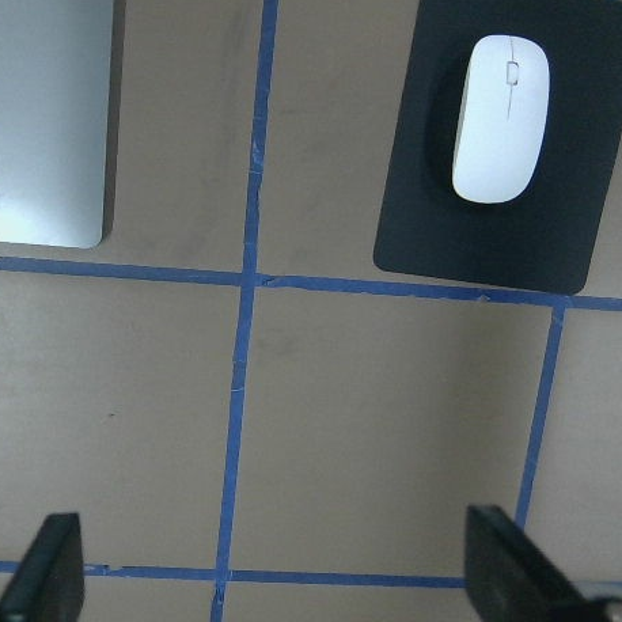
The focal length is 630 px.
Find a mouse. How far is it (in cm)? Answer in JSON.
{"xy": [501, 118], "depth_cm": 42.4}
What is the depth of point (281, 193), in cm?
44.9
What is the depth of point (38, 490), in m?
0.48
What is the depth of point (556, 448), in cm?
49.8
